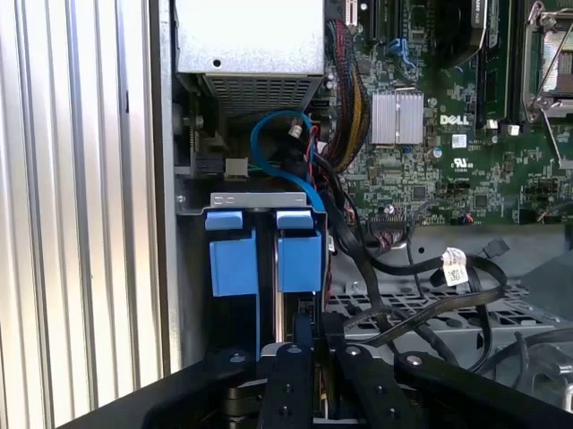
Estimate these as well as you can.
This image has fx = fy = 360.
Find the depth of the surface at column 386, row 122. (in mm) 292 millimeters
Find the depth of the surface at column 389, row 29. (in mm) 290 millimeters
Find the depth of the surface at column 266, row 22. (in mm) 147 millimeters
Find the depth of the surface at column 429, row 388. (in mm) 98 millimeters
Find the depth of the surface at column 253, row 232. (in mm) 168 millimeters
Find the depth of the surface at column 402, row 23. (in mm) 290 millimeters
